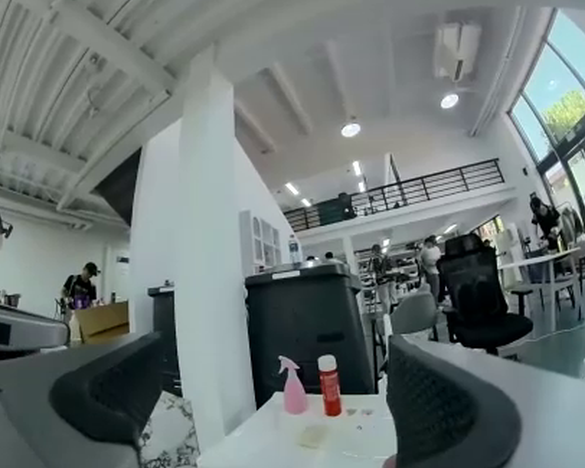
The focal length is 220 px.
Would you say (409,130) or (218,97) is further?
(409,130)

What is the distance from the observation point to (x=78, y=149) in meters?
1.685

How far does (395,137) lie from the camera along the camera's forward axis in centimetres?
592.5

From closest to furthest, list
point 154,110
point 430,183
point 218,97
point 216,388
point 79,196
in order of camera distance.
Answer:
point 216,388 < point 218,97 < point 154,110 < point 79,196 < point 430,183

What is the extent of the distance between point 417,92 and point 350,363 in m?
6.820

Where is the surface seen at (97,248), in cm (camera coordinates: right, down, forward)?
(-345.4, 26.9, 302.0)

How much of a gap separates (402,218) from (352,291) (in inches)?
224.89

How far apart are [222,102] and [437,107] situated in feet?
22.068

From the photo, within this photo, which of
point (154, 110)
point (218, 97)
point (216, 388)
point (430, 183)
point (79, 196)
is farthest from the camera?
point (430, 183)

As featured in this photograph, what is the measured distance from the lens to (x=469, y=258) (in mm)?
1555

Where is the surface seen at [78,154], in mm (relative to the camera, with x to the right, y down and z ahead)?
(-2442, -920, 1754)

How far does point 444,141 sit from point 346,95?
317.1cm

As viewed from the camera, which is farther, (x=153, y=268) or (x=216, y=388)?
(x=153, y=268)

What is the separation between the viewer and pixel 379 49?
4.028 m

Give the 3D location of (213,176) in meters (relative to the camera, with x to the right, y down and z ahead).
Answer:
(-0.371, -0.275, 0.973)

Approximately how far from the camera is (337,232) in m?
6.257

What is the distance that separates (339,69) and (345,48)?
23.04 inches

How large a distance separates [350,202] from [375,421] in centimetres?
628.6

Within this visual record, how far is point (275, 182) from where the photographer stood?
22.747 ft

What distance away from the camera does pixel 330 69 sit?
4.634 metres

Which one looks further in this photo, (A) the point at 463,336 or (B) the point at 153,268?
(B) the point at 153,268

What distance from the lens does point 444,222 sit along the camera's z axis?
5931 mm

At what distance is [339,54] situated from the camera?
4161 mm
